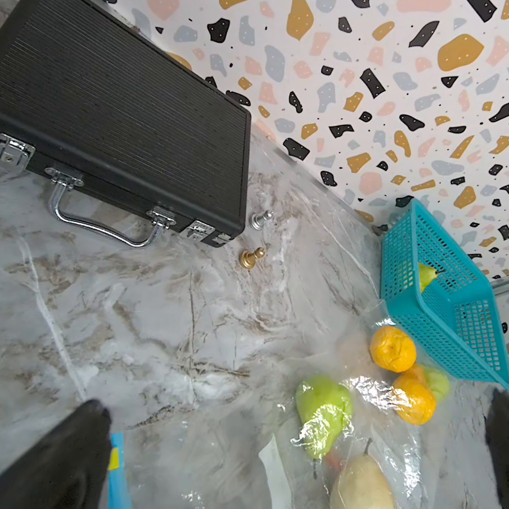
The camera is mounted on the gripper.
open gripper how much for the green pear @ <324, 404>? (Unit: inches)
Answer:
Approx. 2.6 inches
For this image, determine the depth of the green pear @ <324, 404>. (Unit: inches)
Answer:
Approx. 18.2 inches
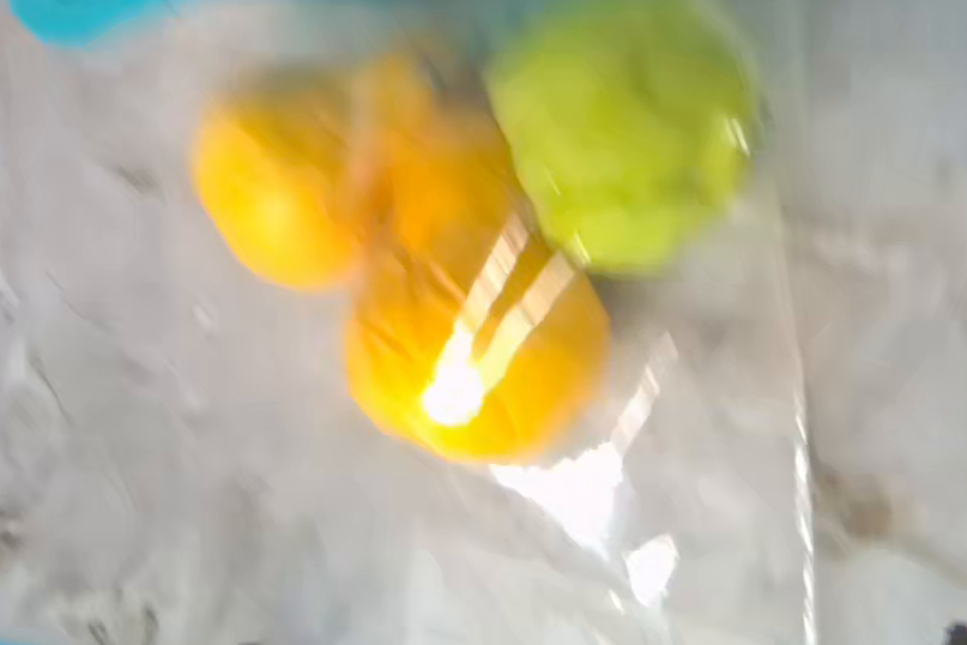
open gripper how much for the orange fruit @ <481, 331>? (Unit: inches)
Answer:
Approx. 2.9 inches
For this image, determine the depth of the orange fruit @ <481, 331>. (Unit: inches)
Answer:
Approx. 8.1 inches
